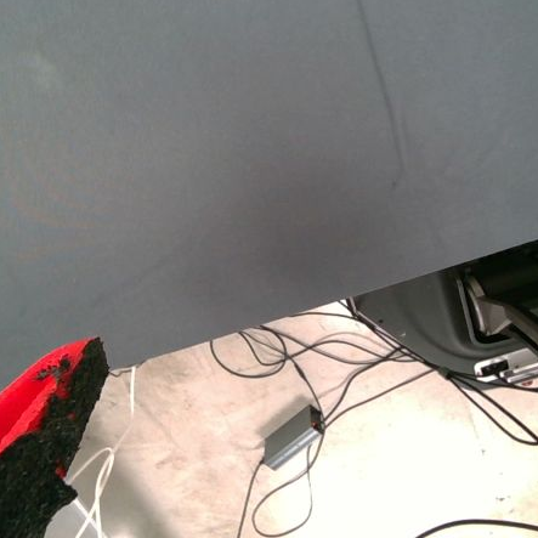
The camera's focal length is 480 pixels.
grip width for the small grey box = 0.11 m
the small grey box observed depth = 1.61 m
